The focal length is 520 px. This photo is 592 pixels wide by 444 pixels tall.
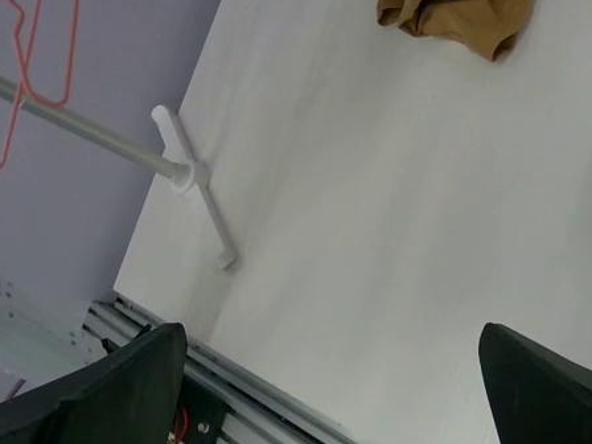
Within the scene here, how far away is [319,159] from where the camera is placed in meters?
0.639

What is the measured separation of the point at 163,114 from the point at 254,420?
0.532 metres

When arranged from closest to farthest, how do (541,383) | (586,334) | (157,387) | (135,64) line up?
(541,383) → (157,387) → (586,334) → (135,64)

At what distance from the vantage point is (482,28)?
0.500 m

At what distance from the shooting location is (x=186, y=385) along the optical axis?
664mm

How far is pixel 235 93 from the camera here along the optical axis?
80.9cm

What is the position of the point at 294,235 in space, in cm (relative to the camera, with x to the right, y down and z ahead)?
(-0.2, 1.7, 62.8)

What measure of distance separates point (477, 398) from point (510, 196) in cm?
18.1

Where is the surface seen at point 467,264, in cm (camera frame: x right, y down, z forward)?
(15.7, 3.9, 46.2)

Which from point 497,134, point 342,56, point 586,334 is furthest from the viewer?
point 342,56

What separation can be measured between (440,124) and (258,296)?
0.293m

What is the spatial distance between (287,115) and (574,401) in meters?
0.648

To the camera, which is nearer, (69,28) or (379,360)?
(379,360)

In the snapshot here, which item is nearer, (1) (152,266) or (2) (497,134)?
(2) (497,134)

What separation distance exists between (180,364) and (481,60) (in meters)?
0.483

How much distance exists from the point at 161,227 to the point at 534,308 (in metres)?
0.594

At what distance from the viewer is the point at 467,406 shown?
421 mm

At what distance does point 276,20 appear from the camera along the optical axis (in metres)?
0.793

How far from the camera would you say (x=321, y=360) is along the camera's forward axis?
1.775ft

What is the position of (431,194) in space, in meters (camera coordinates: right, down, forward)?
(0.136, -0.027, 0.512)

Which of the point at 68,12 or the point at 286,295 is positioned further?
the point at 68,12

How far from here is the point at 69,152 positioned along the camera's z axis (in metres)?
0.845

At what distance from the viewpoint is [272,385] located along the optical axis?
0.579 metres
